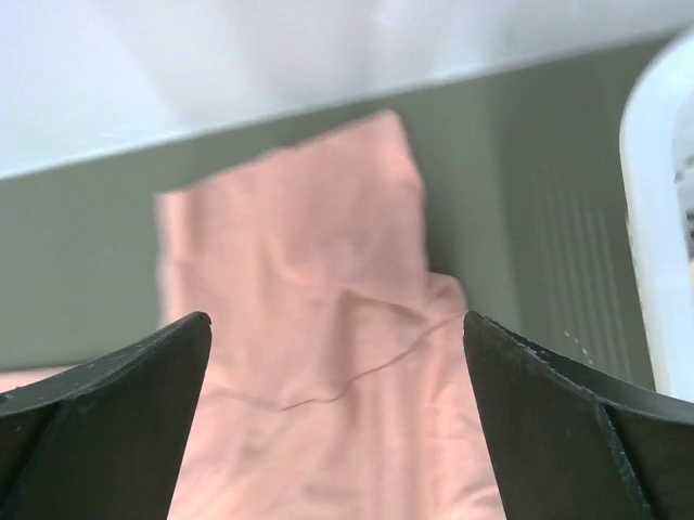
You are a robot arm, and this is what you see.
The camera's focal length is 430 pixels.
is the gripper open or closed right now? open
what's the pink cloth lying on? a dark grey-green surface
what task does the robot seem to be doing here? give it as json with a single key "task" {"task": "handling a piece of pink cloth, maybe to pick it up or fold it"}
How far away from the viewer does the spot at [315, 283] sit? Approximately 259 millimeters.
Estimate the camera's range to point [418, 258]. Approximately 246 millimeters.
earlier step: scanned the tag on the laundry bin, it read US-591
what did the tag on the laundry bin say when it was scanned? the tag read US-591.
